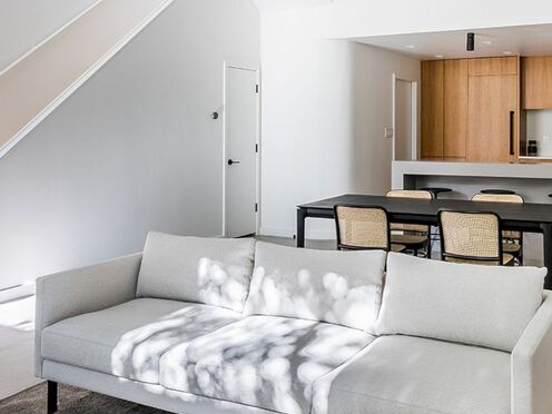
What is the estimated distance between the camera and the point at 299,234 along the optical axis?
17.8 feet

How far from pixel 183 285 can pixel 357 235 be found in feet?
5.85

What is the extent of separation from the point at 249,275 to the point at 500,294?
1356mm

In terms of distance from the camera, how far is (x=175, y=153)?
7.21 metres

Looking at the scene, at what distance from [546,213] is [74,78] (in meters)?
5.24

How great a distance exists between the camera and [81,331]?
317cm

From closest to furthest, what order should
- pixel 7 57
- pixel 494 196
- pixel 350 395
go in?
pixel 350 395 < pixel 494 196 < pixel 7 57

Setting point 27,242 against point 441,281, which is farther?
point 27,242

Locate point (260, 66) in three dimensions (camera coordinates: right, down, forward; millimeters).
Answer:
(-186, -1880, 8188)

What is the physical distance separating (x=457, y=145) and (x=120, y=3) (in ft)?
16.5

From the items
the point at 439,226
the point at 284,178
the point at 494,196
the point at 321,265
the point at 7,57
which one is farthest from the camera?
the point at 284,178

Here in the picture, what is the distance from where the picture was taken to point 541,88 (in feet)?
26.7

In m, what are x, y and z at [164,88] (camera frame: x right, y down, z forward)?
(-1.22, -1.33, 6.96)

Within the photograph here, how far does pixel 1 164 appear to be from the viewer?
5494 mm

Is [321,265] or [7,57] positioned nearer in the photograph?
[321,265]

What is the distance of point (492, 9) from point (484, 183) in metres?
2.00

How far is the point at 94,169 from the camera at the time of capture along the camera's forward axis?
6.31 meters

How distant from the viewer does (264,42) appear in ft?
26.5

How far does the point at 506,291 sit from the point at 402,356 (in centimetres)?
53

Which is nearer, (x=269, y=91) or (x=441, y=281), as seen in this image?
(x=441, y=281)

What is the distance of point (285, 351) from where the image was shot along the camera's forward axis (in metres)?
2.70

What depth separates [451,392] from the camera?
2.23 m

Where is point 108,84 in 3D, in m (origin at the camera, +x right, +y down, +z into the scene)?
(-1.65, -1.25, 6.36)
